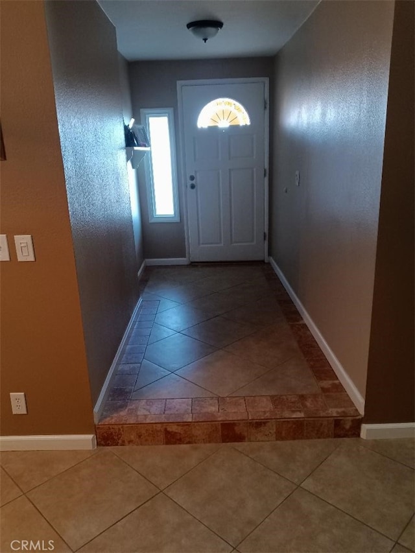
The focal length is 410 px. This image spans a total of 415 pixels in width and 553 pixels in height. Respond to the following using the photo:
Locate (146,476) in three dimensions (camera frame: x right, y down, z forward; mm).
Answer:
(-295, 963, 1965)

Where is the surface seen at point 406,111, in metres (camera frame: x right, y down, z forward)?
(0.85, -0.70, 1.74)

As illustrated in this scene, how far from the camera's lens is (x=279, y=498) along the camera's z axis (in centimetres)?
180

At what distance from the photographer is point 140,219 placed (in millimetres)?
4949

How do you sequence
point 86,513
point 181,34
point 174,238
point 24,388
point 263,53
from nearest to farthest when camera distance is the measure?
point 86,513 < point 24,388 < point 181,34 < point 263,53 < point 174,238

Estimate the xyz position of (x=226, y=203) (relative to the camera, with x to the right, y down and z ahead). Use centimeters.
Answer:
(23, -88, 495)

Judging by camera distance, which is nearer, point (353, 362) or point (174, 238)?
point (353, 362)

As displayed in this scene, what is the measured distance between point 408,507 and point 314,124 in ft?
7.75

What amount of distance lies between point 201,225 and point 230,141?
3.43 feet

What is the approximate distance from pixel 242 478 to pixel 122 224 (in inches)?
78.5

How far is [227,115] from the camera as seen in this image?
185 inches

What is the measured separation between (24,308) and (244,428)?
1.27 meters

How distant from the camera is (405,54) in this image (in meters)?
1.68

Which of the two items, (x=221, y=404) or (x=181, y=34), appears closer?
(x=221, y=404)

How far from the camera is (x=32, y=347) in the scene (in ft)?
6.68

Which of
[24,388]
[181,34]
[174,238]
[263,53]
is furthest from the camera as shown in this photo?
[174,238]

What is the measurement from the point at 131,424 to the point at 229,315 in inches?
60.9

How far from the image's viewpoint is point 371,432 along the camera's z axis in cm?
215

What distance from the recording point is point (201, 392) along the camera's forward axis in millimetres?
2400

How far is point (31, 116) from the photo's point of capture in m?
1.75

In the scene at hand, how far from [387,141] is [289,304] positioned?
210 centimetres

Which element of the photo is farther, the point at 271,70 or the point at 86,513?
the point at 271,70

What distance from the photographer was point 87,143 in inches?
87.6
